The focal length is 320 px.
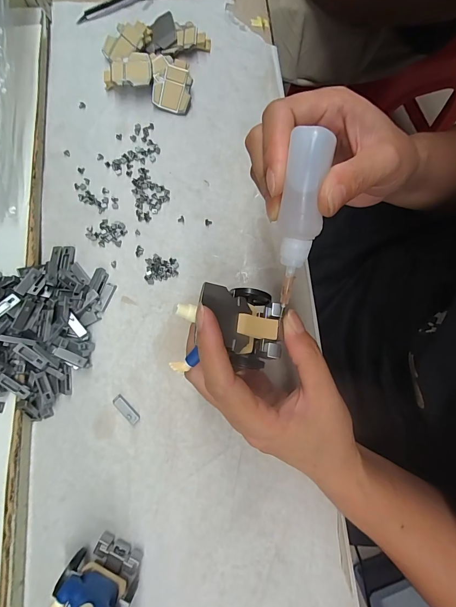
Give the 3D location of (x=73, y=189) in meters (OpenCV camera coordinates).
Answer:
(-0.137, -0.102, 0.290)

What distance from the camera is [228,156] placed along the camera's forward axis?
29.2 cm

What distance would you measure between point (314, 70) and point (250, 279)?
445mm

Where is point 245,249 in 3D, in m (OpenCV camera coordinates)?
(0.015, -0.047, 0.278)

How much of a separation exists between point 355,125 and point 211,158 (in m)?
0.154

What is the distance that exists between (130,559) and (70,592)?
4.2cm

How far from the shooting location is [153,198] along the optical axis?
287 mm

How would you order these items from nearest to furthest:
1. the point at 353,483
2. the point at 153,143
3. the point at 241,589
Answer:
1. the point at 353,483
2. the point at 241,589
3. the point at 153,143

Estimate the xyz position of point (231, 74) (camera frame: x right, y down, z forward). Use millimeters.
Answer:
(4, -222, 308)

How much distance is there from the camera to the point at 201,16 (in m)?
0.311

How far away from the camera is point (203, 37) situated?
306 millimetres

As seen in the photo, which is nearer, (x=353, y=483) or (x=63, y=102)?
(x=353, y=483)

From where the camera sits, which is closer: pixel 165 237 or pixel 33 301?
pixel 33 301

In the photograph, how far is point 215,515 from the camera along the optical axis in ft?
0.798

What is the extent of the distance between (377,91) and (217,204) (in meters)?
0.606

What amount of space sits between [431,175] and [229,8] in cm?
26.7

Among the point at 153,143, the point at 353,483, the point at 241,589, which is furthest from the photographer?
the point at 153,143

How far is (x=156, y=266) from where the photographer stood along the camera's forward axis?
0.274m

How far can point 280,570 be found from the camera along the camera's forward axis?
9.24 inches

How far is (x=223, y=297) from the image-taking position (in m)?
0.179

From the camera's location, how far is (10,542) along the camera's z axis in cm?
22.9

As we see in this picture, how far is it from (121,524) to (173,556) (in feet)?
0.145

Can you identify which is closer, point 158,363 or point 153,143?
point 158,363
